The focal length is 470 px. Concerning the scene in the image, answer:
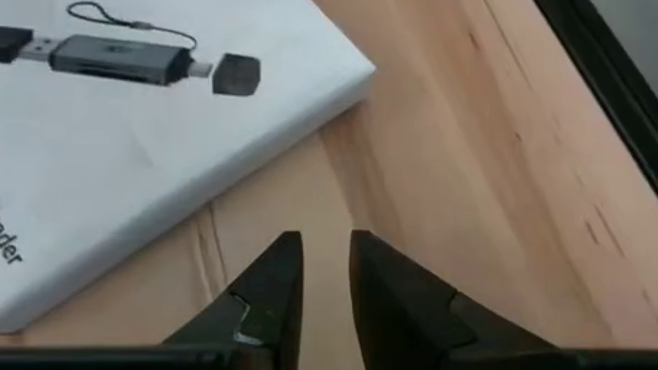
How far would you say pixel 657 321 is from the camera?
13.0 cm

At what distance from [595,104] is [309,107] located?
9.5cm

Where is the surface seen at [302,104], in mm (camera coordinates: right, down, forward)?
(-8, -23, 133)

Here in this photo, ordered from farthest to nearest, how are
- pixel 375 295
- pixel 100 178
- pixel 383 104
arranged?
pixel 383 104, pixel 100 178, pixel 375 295

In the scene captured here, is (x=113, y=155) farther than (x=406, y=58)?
No

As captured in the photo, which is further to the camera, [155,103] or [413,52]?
[413,52]

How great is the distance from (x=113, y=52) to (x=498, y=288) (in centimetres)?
12.7

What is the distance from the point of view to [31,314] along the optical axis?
10.9cm

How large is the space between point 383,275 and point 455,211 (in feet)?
0.196

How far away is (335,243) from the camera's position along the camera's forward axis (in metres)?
0.128

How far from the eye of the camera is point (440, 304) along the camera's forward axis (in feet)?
0.236

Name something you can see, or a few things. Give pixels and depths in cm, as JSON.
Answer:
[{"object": "box", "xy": [103, 100], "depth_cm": 12.7}]

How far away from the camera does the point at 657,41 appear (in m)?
1.116

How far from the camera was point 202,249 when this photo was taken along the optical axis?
0.123 metres

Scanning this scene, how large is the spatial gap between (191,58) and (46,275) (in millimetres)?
71

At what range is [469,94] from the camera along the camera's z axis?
0.499 feet

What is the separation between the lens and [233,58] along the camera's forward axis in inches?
5.42

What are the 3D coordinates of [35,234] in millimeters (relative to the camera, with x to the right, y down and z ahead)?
(-73, 12, 111)
